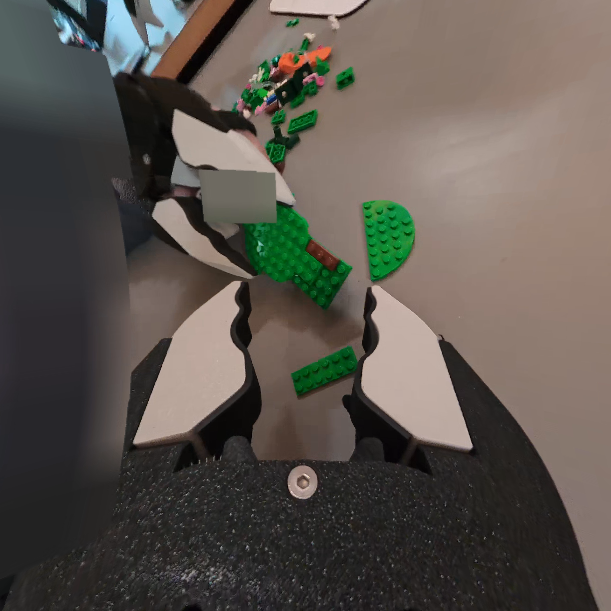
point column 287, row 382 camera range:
7.3 inches
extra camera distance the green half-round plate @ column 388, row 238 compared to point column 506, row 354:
1.9 inches
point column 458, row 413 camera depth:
2.6 inches
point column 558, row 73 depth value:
6.0 inches
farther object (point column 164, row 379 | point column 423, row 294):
point column 423, row 294
